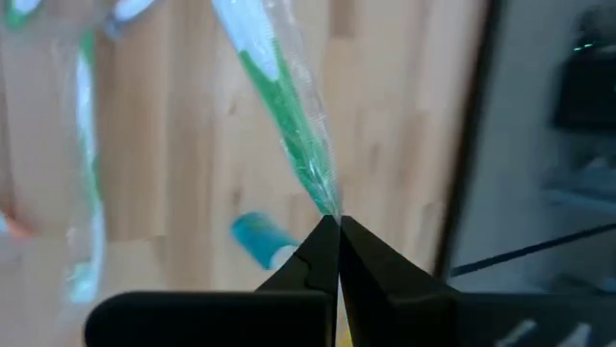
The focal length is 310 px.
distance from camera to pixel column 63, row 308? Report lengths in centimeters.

around 22 cm

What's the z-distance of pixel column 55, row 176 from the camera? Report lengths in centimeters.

around 20 cm

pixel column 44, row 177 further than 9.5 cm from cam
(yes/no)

yes

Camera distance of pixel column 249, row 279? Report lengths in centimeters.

around 30 cm

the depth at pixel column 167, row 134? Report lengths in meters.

around 0.23 m

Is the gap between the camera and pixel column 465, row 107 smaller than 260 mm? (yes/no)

no

